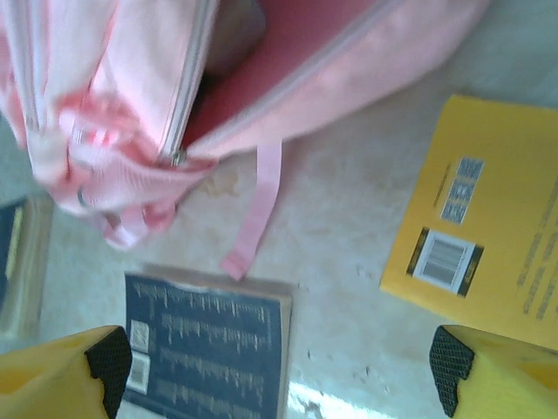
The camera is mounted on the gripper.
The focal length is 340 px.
Looking through the camera, the yellow book at (488, 227) is about 22 cm away.
From the lens, the point at (5, 342) is about 46 cm away.
Of the point at (218, 343) and the point at (96, 31), the camera is farther from the point at (218, 343).
Measured from the camera, the point at (368, 275) is 26 cm away.
In this image, the depth of the point at (504, 384) is roughly 6 cm.
From where the picture was taken, the point at (298, 156) is about 30 cm away.
